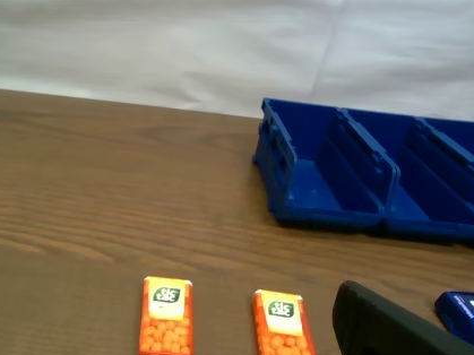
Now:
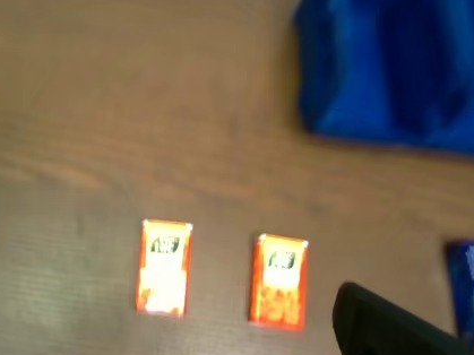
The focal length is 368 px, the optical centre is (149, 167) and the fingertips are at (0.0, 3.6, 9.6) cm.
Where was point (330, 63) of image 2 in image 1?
[282, 163]
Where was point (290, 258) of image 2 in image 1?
[288, 308]
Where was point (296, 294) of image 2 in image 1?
[303, 342]
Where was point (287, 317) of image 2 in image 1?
out of view
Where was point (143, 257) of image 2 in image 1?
[145, 306]
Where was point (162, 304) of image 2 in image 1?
[167, 351]
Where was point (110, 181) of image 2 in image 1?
[114, 255]
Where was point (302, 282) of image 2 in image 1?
[305, 330]
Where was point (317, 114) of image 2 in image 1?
[281, 199]
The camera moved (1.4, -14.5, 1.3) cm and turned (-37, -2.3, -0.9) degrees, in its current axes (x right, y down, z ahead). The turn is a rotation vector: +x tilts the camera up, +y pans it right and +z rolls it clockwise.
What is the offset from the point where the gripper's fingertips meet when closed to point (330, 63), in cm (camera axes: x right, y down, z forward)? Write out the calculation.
Match in image 1: (282, 163)
Lens distortion: small
Corrected for the turn = (282, 163) rotated by (37, 2.3, 0.9) degrees = (339, -116)
Disparity in y = -116 - 63 = -179 px
Pixels from centre = -116 - 167 = -283 px
Depth = (focal length * move down - pixels from centre * move ahead) / disparity = (368 * (-14.5) - (-283) * 1.3) / (-179) = (-5336 - (-367.9)) / (-179) = -4968.1 / (-179) = 27.8 cm
Right of the camera ~ 13.9 cm
Down from the camera ~ -7.9 cm
Offset = (right, down, depth) - fingertips = (13.9, -7.9, 27.8) - (0.0, 3.6, 9.6) = (13.9, -11.5, 18.2) cm
Between the fingers? no
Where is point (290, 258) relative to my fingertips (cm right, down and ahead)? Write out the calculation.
Match in image 1: (288, 308)
Lens distortion: small
Corrected for the turn = (288, 308) rotated by (37, 2.3, 0.9) degrees = (301, 64)
Disparity in y = 64 - 258 = -194 px
Pixels from centre = 64 - 167 = -103 px
Depth = (focal length * move down - pixels from centre * move ahead) / disparity = (368 * (-14.5) - (-103) * 1.3) / (-194) = (-5336 - (-133.9)) / (-194) = -5202.1 / (-194) = 26.8 cm
Right of the camera = (x - centre x) * depth / focal length = (290 - 149) * 26.8 / 368 = 10.3 cm
Down from the camera = (y - centre y) * depth / focal length = (258 - 167) * 26.8 / 368 = 6.6 cm
Offset = (right, down, depth) - fingertips = (10.3, 6.6, 26.8) - (0.0, 3.6, 9.6) = (10.3, 3.0, 17.2) cm
Between the fingers? no
